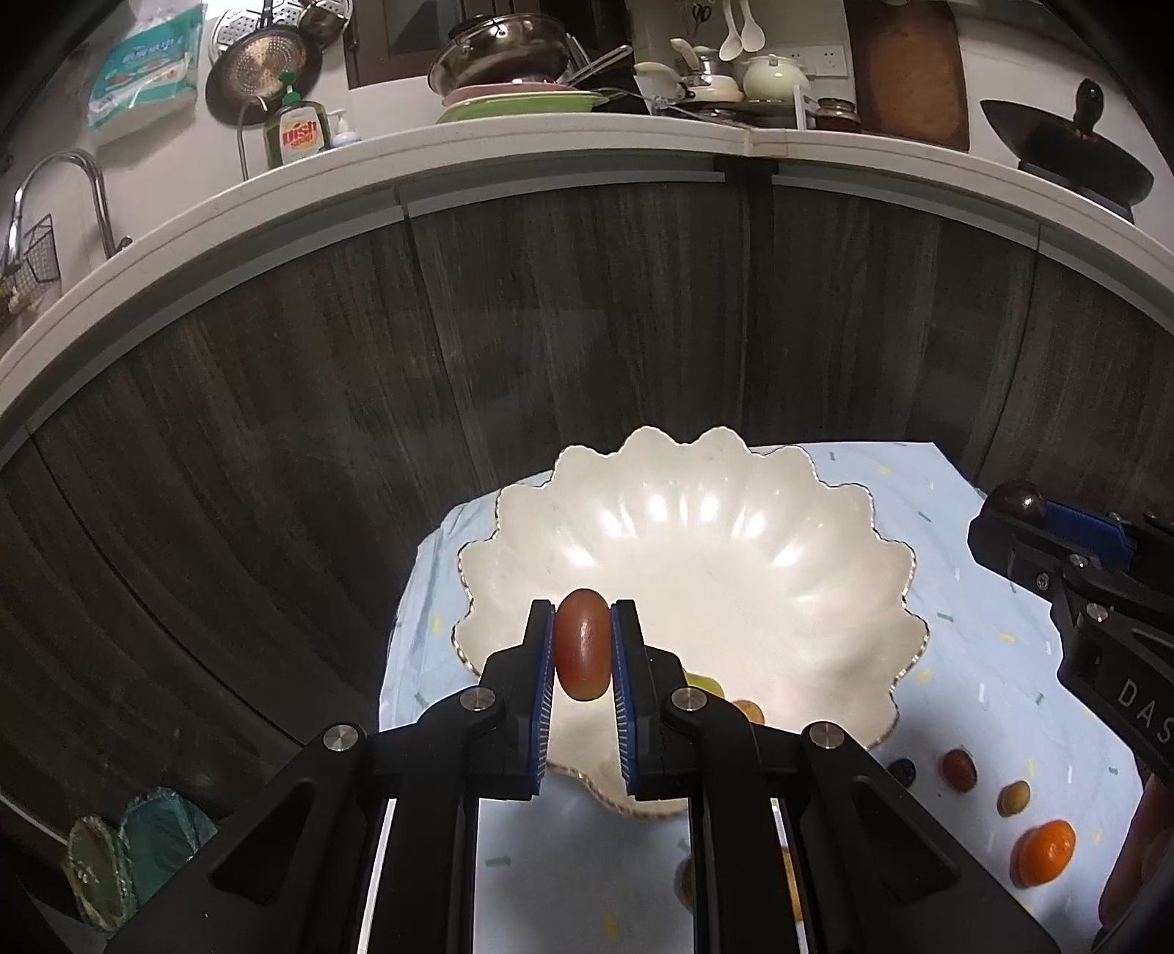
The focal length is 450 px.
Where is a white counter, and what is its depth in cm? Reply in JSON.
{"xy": [587, 147], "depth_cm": 32.1}
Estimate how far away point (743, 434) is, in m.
0.713
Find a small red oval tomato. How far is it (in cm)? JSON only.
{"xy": [583, 653], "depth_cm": 10.6}
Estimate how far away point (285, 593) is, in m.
0.384
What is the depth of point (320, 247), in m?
0.264
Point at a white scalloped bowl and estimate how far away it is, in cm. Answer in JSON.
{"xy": [734, 544], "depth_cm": 33.4}
